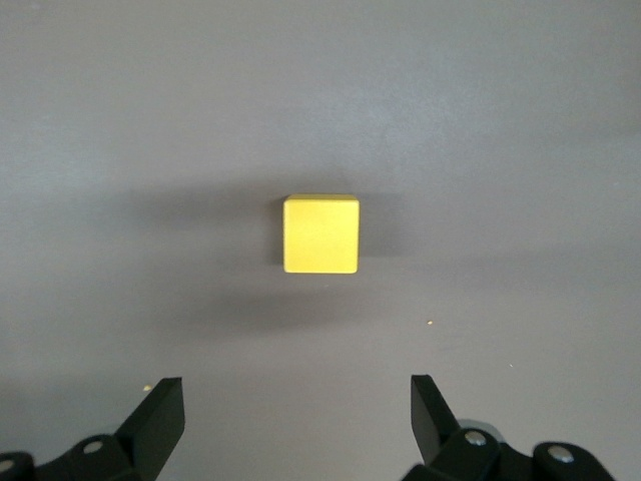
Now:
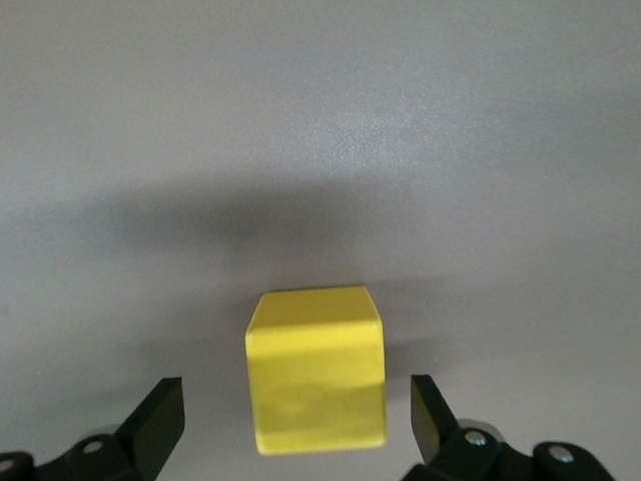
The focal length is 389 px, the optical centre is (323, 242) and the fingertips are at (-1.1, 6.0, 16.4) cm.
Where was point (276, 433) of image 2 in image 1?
[297, 259]
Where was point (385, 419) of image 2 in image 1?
[357, 257]
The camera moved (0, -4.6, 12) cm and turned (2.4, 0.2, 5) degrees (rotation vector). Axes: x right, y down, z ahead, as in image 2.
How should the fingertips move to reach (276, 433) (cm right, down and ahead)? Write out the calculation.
Same point in image 1: (297, 259)
Lens distortion: small
Corrected for the turn = (297, 259) rotated by (-2.4, -0.2, -5) degrees = (298, 278)
Disparity in y = 278 - 433 = -155 px
Pixels from centre = 278 - 242 = 36 px
Depth = (focal length · move down - pixels from centre · move ahead) / disparity = (389 · (-4.6) - 36 · 12) / (-155) = (-1789.4 - 432) / (-155) = -2221.4 / (-155) = 14.3 cm
Right of the camera = (x - centre x) · depth / focal length = (276 - 323) · 14.3 / 389 = -1.7 cm
Down from the camera = (y - centre y) · depth / focal length = (433 - 242) · 14.3 / 389 = 7.0 cm
Offset = (right, down, depth) - fingertips = (-1.7, 7.0, 14.3) - (-1.1, 6.0, 16.4) = (-0.6, 1.0, -2.1) cm
Between the fingers? yes
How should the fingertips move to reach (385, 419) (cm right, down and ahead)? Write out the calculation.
Same point in image 1: (357, 257)
Lens distortion: small
Corrected for the turn = (357, 257) rotated by (-2.4, -0.2, -5) degrees = (358, 270)
Disparity in y = 270 - 419 = -149 px
Pixels from centre = 270 - 242 = 28 px
Depth = (focal length · move down - pixels from centre · move ahead) / disparity = (389 · (-4.6) - 28 · 12) / (-149) = (-1789.4 - 336) / (-149) = -2125.4 / (-149) = 14.3 cm
Right of the camera = (x - centre x) · depth / focal length = (385 - 323) · 14.3 / 389 = 2.3 cm
Down from the camera = (y - centre y) · depth / focal length = (419 - 242) · 14.3 / 389 = 6.5 cm
Offset = (right, down, depth) - fingertips = (2.3, 6.5, 14.3) - (-1.1, 6.0, 16.4) = (3.4, 0.5, -2.1) cm
Between the fingers? maybe
